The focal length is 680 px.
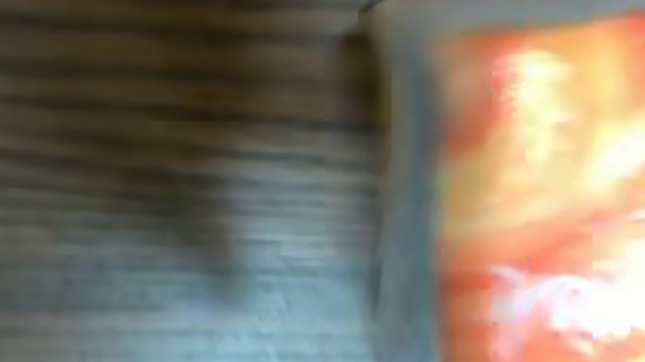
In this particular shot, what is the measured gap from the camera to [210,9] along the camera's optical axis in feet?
0.307

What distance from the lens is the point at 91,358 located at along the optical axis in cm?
11.3

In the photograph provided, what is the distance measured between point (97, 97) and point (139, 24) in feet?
0.039

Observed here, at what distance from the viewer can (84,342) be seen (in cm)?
11.1

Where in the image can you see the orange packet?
(599,231)

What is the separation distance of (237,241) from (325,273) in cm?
1.5

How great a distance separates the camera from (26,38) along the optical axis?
9.3 centimetres

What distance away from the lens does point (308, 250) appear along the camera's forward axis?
0.109 meters

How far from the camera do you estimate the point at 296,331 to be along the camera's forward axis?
0.375 ft

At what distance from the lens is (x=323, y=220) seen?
10.7 centimetres

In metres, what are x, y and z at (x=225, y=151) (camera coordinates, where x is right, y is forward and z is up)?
(-0.014, 0.101, 0.004)

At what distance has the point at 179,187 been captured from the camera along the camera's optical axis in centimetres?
10.3

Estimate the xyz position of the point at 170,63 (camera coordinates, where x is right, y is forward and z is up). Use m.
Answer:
(-0.021, 0.096, 0.016)
